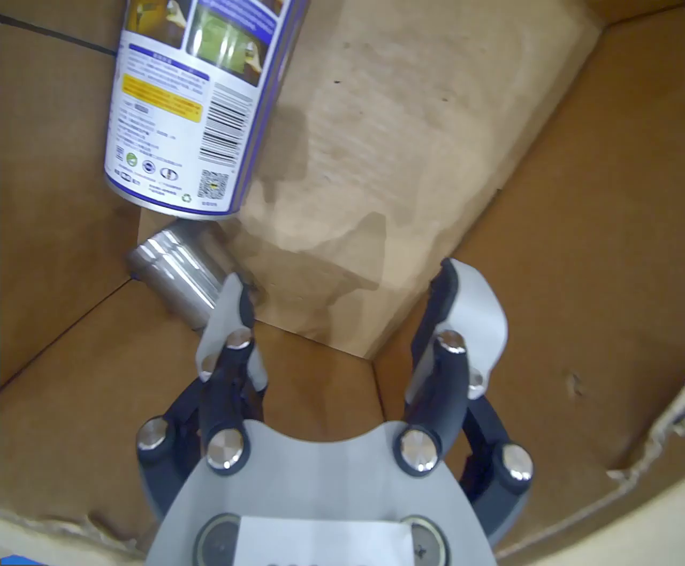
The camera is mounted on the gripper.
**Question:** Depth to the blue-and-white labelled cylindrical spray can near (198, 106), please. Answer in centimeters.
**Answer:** 9.2 centimeters.

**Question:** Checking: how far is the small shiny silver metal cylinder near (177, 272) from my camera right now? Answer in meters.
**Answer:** Roughly 0.138 meters.

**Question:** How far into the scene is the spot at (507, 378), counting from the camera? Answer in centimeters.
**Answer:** Somewhere near 12.2 centimeters.

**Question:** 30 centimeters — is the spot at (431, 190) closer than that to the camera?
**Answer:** Yes.

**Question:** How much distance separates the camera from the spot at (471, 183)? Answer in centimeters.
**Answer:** About 16.8 centimeters.

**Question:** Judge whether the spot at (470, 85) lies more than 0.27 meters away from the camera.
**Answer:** No.

